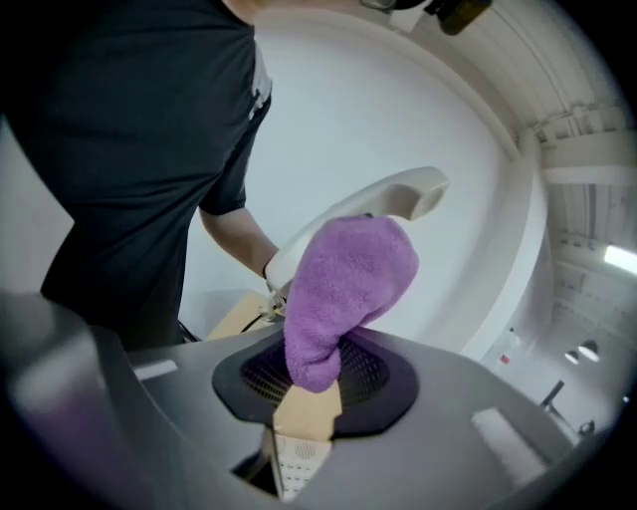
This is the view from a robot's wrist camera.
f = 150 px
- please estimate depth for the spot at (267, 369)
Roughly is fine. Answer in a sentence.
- The z-distance from the camera to the spot at (267, 369) is 0.07 meters.
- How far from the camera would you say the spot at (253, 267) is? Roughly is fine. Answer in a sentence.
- From the lens, the spot at (253, 267) is about 0.31 meters away.
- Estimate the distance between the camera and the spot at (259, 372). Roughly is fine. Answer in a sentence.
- In camera coordinates, the spot at (259, 372) has a depth of 0.06 meters.
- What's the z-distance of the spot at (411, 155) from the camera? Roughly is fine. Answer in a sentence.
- The range from the camera to the spot at (411, 155) is 0.65 meters.
